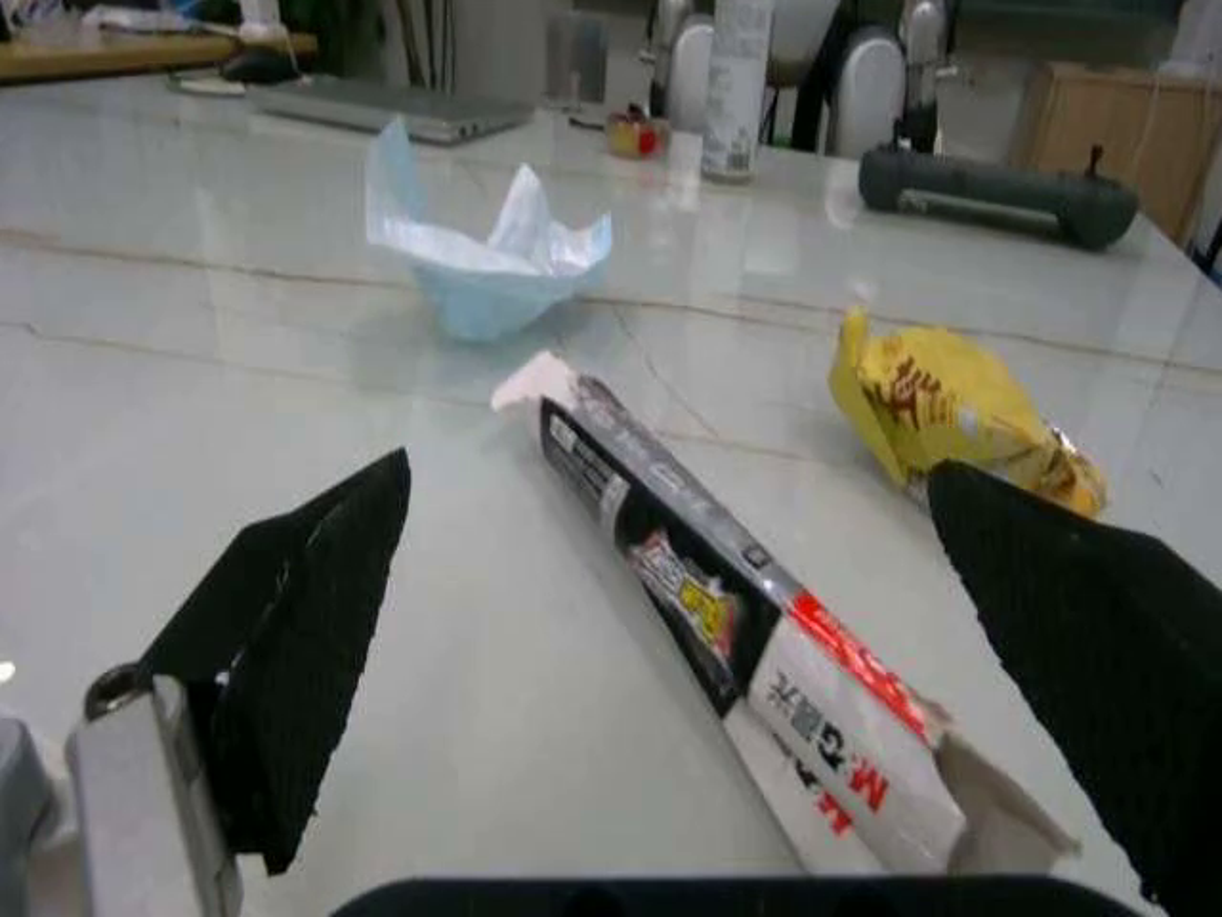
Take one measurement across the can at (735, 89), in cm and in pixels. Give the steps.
True span ≈ 5.0 cm
Edge pixels: (709, 86), (762, 92)
Span in pixels = √((762 - 709)² + (92 - 86)²) = 53 px
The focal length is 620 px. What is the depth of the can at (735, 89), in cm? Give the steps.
Depth = focal length · true span / span in pixels = 620 · 5.0 / 53 = 58.5 cm
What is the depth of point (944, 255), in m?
0.482
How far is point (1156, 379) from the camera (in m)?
0.343
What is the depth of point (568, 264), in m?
0.332
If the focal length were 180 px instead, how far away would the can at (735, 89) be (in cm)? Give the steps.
Depth = focal length · true span / span in pixels = 180 · 5.0 / 53 = 17.0 cm
